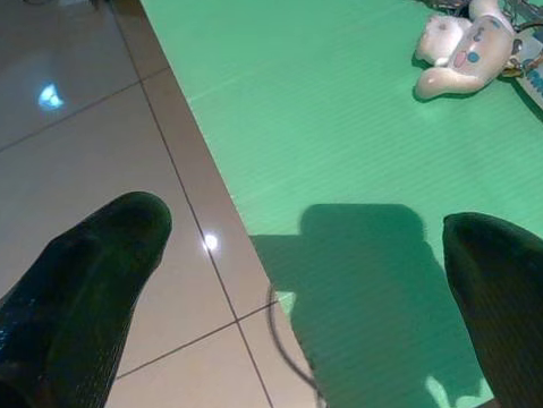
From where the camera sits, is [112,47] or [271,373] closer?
[271,373]

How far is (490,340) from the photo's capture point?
3.32 inches

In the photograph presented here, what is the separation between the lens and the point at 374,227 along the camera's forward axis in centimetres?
17.1

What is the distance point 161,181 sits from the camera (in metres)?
0.812

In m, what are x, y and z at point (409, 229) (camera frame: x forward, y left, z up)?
(0.169, -0.051, -0.009)

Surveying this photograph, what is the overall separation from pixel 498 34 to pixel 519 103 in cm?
3.0

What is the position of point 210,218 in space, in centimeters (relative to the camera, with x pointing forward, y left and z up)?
(78.1, 10.4, -2.5)

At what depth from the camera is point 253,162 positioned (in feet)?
0.616

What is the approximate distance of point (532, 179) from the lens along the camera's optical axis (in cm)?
17.0

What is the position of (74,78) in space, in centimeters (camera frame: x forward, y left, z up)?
(90.6, 40.0, 25.3)

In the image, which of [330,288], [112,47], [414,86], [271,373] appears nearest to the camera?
[330,288]

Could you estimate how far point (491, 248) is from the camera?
0.278 feet

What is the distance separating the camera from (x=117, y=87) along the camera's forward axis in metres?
0.884

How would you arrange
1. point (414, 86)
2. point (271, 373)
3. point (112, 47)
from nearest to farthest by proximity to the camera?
point (414, 86), point (271, 373), point (112, 47)

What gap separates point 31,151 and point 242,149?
0.821 meters

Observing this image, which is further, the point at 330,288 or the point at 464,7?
the point at 464,7

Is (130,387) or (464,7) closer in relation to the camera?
(464,7)

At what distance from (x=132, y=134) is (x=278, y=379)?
1.646 feet

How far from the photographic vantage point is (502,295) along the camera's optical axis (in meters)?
0.080

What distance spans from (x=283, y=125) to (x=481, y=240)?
0.116 metres

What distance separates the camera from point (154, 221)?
3.80 inches

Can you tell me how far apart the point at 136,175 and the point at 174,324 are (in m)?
0.275

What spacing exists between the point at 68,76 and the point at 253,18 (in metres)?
0.822
